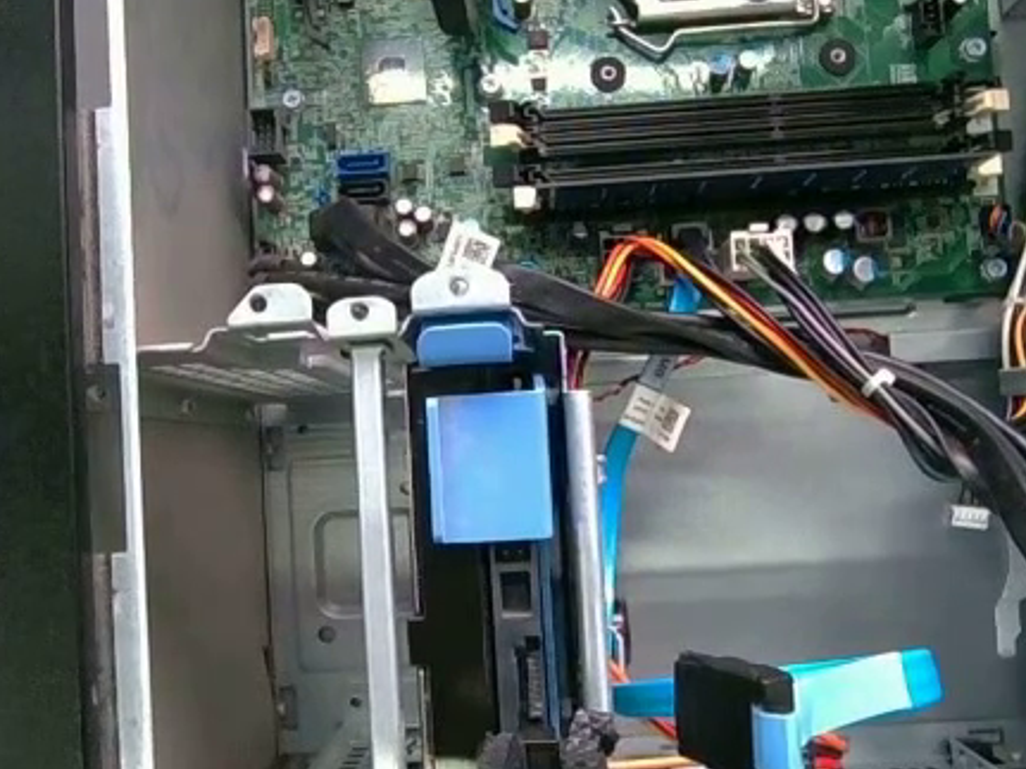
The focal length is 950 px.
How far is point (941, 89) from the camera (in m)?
0.29
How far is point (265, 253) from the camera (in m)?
0.30
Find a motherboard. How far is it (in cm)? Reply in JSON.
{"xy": [565, 39], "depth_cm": 31.1}
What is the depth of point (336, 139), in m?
0.31
